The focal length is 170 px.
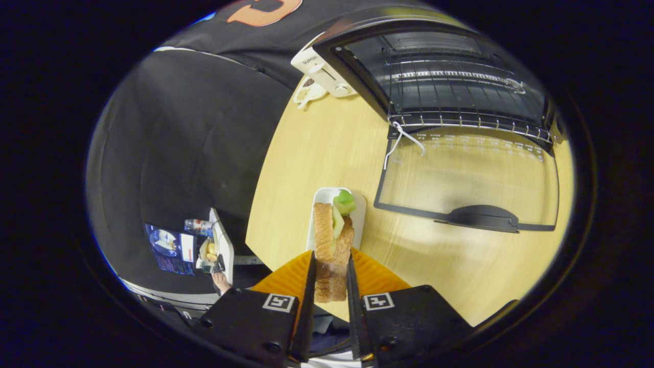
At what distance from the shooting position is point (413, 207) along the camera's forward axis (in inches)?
8.34

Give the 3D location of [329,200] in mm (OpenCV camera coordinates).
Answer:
(-3, 17, 258)

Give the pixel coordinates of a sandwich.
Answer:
(332,245)

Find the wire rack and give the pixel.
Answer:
(460, 87)

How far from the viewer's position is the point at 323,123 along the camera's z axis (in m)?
0.360

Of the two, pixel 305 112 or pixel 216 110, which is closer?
pixel 305 112

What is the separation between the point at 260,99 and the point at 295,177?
25.69 inches

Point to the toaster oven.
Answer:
[439, 71]

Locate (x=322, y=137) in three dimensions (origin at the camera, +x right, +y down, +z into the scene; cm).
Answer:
(-2.1, -13.5, 35.3)

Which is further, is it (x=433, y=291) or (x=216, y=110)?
(x=216, y=110)

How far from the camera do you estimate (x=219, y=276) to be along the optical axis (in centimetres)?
48.4

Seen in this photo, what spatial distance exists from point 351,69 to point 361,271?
0.205 m

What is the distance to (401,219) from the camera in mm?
219

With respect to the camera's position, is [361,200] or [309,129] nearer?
[361,200]

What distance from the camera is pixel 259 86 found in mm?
633

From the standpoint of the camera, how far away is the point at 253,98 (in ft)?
2.152

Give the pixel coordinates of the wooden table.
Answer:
(317, 153)

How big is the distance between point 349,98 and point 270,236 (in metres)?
0.420

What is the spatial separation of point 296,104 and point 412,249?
534mm

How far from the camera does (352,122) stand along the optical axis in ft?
1.007

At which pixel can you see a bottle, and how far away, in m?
[198, 225], 0.576 m

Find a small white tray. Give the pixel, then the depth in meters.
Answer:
(360,209), 0.244 meters

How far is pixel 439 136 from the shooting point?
19.9 centimetres
